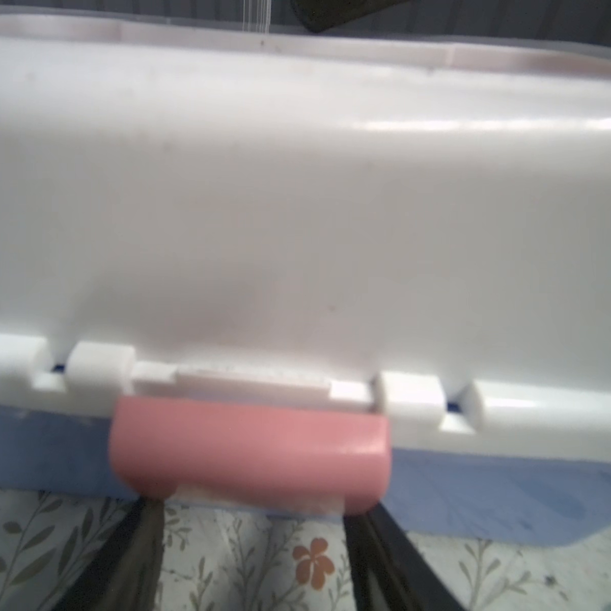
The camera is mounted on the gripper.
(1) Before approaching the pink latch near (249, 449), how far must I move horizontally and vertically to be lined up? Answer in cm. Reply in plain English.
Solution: The sideways and vertical offset from the gripper's axis to the pink latch near (249, 449) is 0.0 cm left and 4.1 cm up.
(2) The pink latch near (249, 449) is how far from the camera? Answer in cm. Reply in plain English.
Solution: The distance from the camera to the pink latch near (249, 449) is 5.8 cm.
